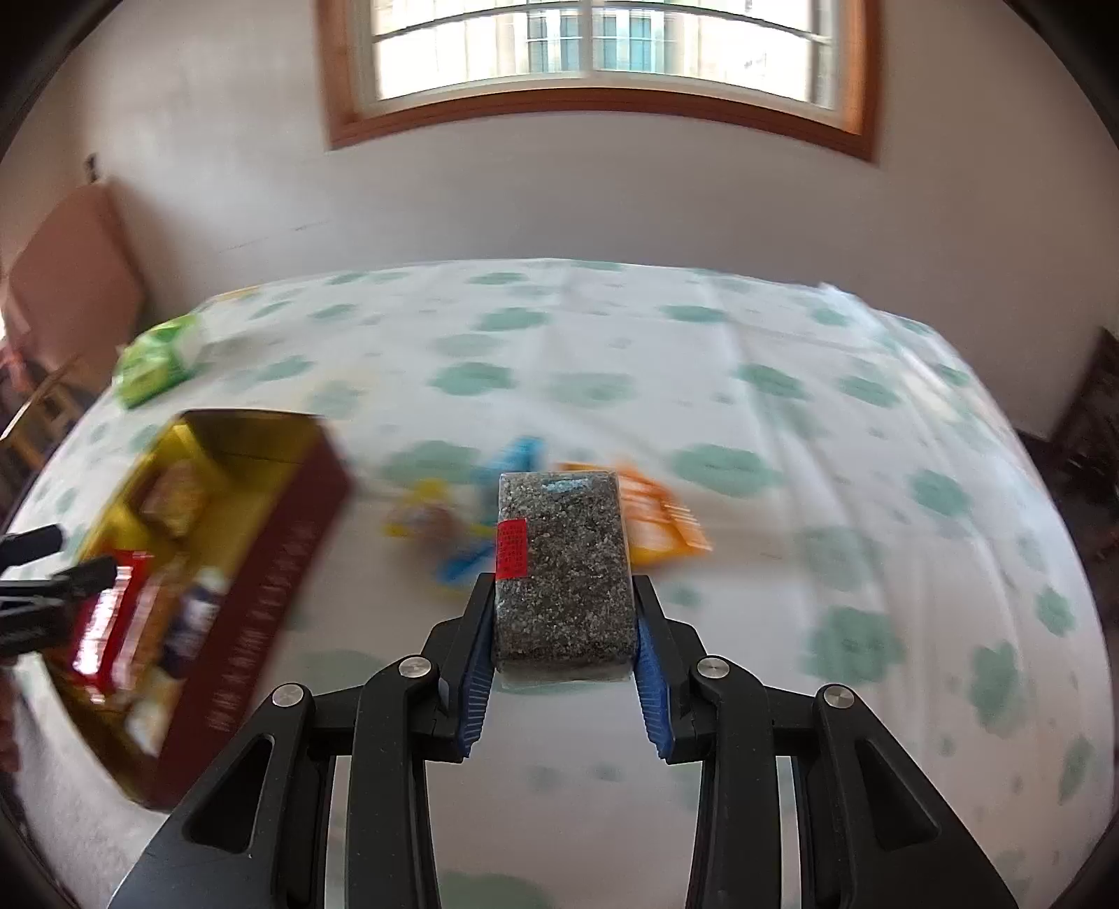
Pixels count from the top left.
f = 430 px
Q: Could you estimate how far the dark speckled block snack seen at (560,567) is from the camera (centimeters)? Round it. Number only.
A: 11
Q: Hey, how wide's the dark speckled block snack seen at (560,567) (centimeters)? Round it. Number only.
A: 3
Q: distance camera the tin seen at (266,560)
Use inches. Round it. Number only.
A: 7
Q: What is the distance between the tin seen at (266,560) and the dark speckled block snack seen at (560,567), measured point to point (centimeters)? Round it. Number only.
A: 16
